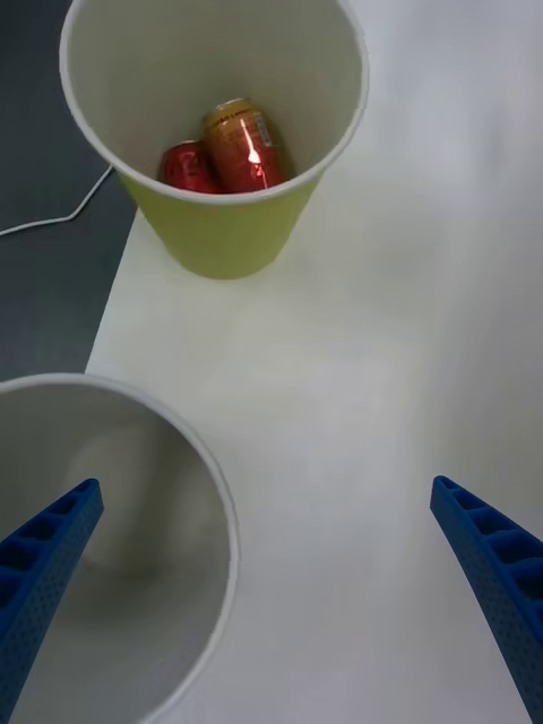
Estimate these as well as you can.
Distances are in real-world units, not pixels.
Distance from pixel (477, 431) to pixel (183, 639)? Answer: 393 millimetres or so.
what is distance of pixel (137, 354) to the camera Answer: The camera is 492 millimetres from pixel (137, 354).
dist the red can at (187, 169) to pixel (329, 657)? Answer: I'd say 524 millimetres.
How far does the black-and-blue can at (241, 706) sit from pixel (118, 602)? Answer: The camera can't see the black-and-blue can from here.
